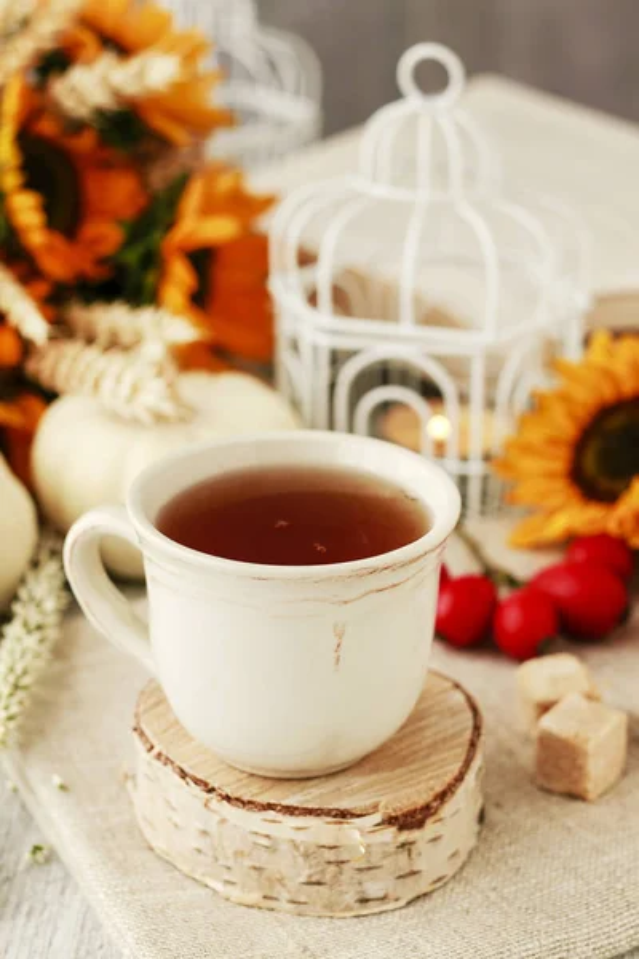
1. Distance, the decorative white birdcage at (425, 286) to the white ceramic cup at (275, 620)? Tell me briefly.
Looks like 11.4 inches.
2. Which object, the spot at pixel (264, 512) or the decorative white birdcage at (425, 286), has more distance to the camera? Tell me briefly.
The decorative white birdcage at (425, 286) is farther.
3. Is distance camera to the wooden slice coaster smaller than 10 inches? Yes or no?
No
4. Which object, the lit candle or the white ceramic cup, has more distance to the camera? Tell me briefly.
The lit candle, by depth.
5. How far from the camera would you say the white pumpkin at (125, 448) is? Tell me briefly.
26.6 inches or so.
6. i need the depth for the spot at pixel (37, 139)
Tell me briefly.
About 29.8 inches from the camera.
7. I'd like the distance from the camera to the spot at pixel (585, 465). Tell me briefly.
It's about 27.3 inches away.
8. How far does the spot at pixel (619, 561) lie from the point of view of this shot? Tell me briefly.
Its depth is about 26.4 inches.
